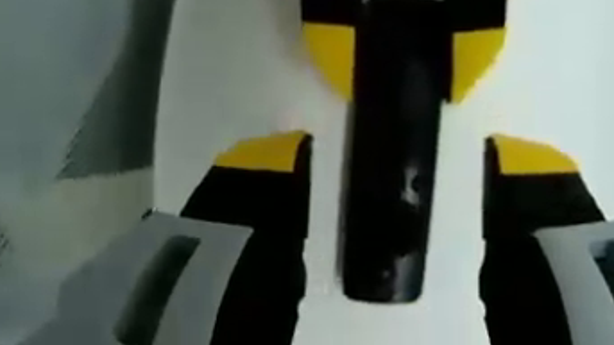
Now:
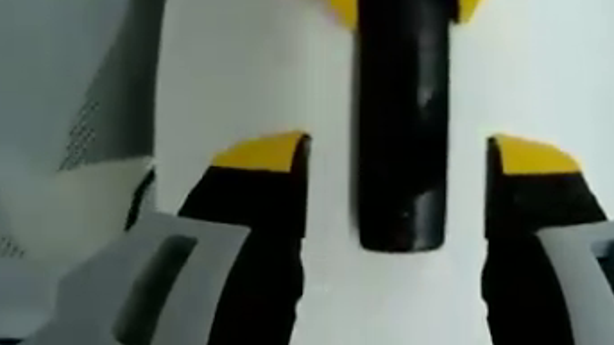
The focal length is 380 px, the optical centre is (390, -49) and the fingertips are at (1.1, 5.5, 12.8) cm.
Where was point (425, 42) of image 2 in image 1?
[416, 119]
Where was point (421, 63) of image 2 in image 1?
[411, 139]
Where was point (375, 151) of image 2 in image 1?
[363, 214]
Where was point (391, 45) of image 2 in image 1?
[383, 121]
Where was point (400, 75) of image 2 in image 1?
[391, 148]
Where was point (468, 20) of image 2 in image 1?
[460, 101]
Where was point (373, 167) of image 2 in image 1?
[360, 228]
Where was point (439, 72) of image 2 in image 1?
[427, 151]
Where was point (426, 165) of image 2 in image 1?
[408, 233]
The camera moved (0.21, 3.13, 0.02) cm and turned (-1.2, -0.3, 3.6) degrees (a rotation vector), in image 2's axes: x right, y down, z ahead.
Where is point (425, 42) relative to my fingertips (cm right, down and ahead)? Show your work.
Same point in image 1: (416, 119)
Lens distortion: too large to triangulate
Estimated depth ≈ 15.2 cm
Right of the camera = (x - centre x) × depth / focal length = (425 - 390) × 15.2 / 380 = 1.4 cm
Down from the camera = (y - centre y) × depth / focal length = (42 - (-49)) × 15.2 / 380 = 3.6 cm
Offset = (right, down, depth) - fingertips = (1.4, 3.6, 15.2) - (1.1, 5.5, 12.8) = (0.3, -1.9, 2.4) cm
If I closed now, would that point be between the fingertips? no
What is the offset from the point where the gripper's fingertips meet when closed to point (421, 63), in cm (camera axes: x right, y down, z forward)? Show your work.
Same point in image 1: (411, 139)
Lens distortion: too large to triangulate
Estimated depth ≈ 14.9 cm
Right of the camera = (x - centre x) × depth / focal length = (421 - 390) × 14.9 / 380 = 1.2 cm
Down from the camera = (y - centre y) × depth / focal length = (63 - (-49)) × 14.9 / 380 = 4.4 cm
Offset = (right, down, depth) - fingertips = (1.2, 4.4, 14.9) - (1.1, 5.5, 12.8) = (0.1, -1.1, 2.1) cm
If I closed now, would that point be between the fingertips? no
